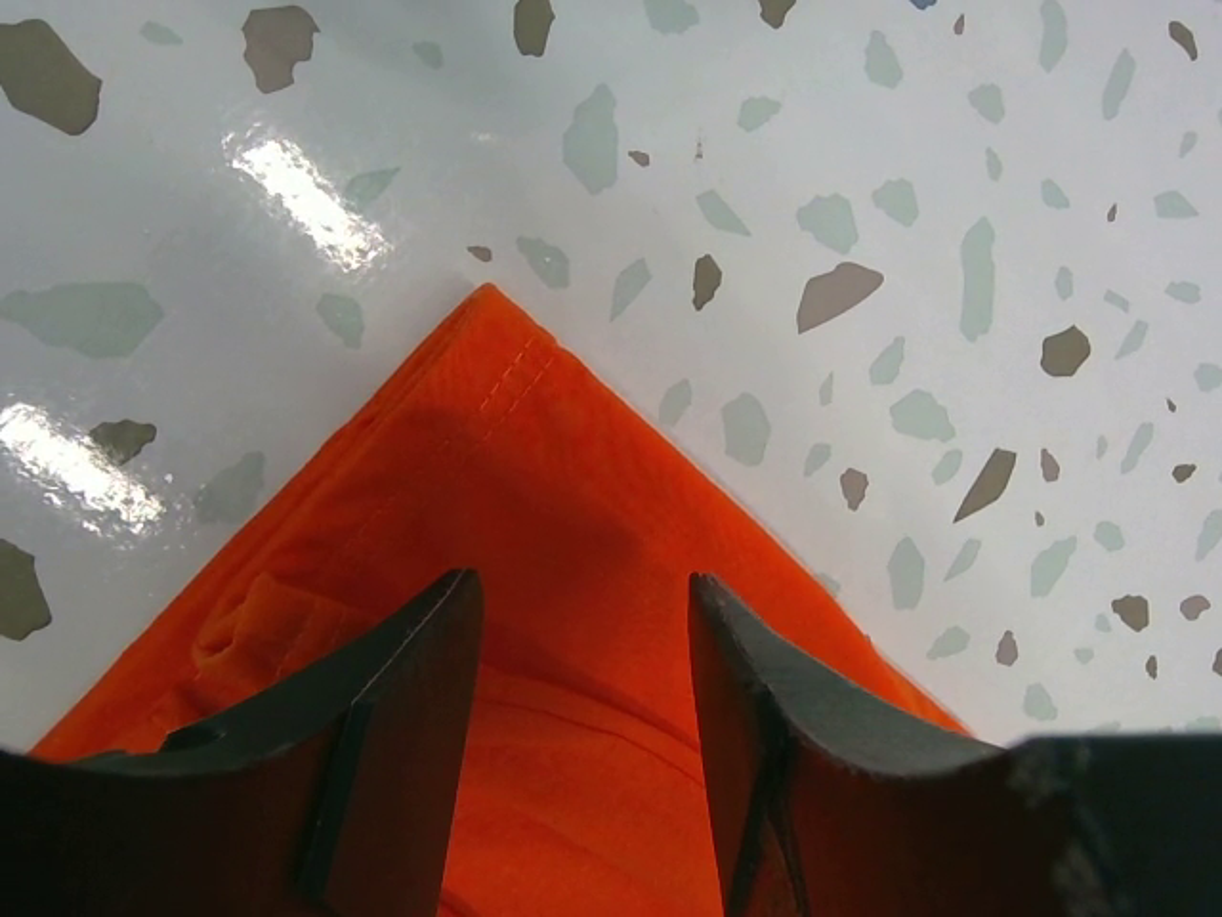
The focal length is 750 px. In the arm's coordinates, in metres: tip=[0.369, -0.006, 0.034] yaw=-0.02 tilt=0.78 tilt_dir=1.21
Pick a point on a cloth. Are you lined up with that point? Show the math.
Cloth: at (493, 459)
Going straight down, the gripper lands at: (552, 558)
Error right in the image ~ -0.014 m
Error up in the image ~ 0.024 m
Image right, in the arm's axes = (cos(yaw), sin(yaw)) = (cos(-0.02), sin(-0.02)) = (1.000, -0.020)
Image up, in the arm's axes = (-sin(yaw), cos(yaw)) = (0.020, 1.000)
Move = error right * image right + error up * image up = -0.014 * (1.000, -0.020) + 0.024 * (0.020, 1.000) = (-0.014, 0.024) m
New position = tip + move = (0.369, -0.006) + (-0.014, 0.024) = (0.355, 0.018) m
Length of the move = sqrt((-0.014)**2 + 0.024**2) = 0.028 m
Lined up (within 0.02 m)? 0.028 >= 0.02, so no
